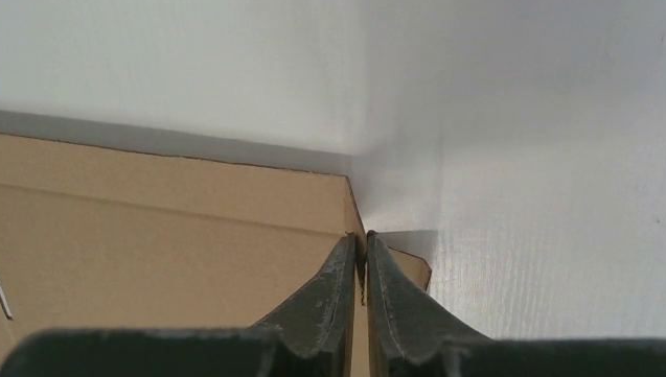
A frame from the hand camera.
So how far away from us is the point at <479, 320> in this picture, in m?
about 0.189 meters
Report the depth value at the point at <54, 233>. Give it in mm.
about 226 millimeters
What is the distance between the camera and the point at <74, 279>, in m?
about 0.236 meters
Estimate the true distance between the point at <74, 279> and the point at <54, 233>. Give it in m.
about 0.027 meters
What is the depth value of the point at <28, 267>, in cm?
about 24.1 centimeters
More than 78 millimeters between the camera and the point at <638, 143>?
yes
